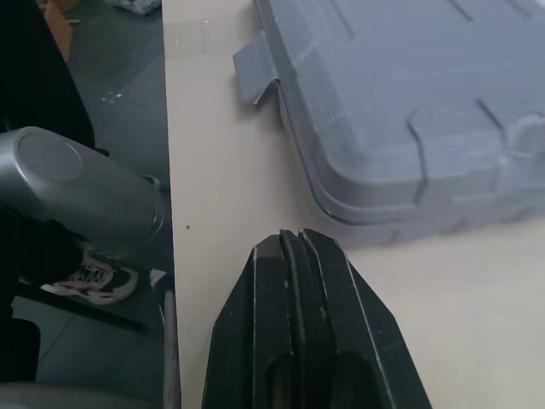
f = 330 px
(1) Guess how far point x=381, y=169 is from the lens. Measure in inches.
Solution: ~3.6 inches
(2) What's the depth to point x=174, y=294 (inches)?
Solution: ~4.6 inches
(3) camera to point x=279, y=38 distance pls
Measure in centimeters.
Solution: ~14.2 centimeters
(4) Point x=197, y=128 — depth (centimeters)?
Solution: ~16.1 centimeters
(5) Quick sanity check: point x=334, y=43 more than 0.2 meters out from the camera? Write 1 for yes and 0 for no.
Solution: 0
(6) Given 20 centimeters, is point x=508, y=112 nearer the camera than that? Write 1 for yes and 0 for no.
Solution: 1
